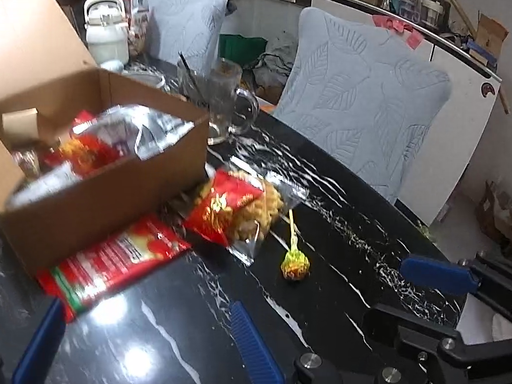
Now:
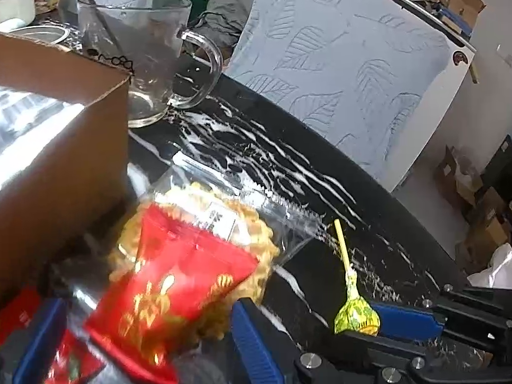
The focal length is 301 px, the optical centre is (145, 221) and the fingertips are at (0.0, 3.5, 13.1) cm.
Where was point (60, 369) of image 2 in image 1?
[167, 246]
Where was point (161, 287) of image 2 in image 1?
[223, 196]
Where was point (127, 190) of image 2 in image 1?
[204, 175]
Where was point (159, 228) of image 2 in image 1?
[222, 178]
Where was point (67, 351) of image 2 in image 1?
[172, 239]
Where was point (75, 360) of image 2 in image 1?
[176, 242]
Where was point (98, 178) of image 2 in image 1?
[191, 166]
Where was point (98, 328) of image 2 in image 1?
[190, 224]
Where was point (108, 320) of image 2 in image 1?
[196, 216]
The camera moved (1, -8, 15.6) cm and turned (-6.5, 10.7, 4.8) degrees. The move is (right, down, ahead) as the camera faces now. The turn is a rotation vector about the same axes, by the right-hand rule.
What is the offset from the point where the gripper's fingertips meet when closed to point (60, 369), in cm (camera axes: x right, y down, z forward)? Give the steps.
Same point in image 1: (167, 246)
Lens distortion: too large to triangulate
Depth by eye: about 13.0 cm
Right of the camera: about -4.1 cm
Down from the camera: about 7.2 cm
From the fingertips = (right, down, depth) - fingertips = (-4.1, 7.2, 13.0) - (0.0, 3.5, 13.1) = (-4.1, 3.7, -0.1) cm
Between the fingers? no
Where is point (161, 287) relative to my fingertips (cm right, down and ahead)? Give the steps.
Same point in image 1: (223, 196)
Lens distortion: small
Without the rotation = (223, 196) rotated by (6.5, -10.7, -4.8) degrees = (162, 158)
Parallax in y = 158 - 287 = -129 px
Pixels from centre = 158 - 221 = -63 px
Depth = (focal length * move down - pixels from centre * move ahead) / parallax = (301 * (-8) - (-63) * 15.6) / (-129) = (-2408 - (-982.8)) / (-129) = -1425.2 / (-129) = 11.0 cm
Right of the camera = (x - centre x) * depth / focal length = (161 - 145) * 11.0 / 301 = 0.6 cm
Down from the camera = (y - centre y) * depth / focal length = (287 - 221) * 11.0 / 301 = 2.4 cm
From the fingertips = (right, down, depth) - fingertips = (0.6, 2.4, 11.0) - (0.0, 3.5, 13.1) = (0.6, -1.1, -2.1) cm
Between the fingers? maybe
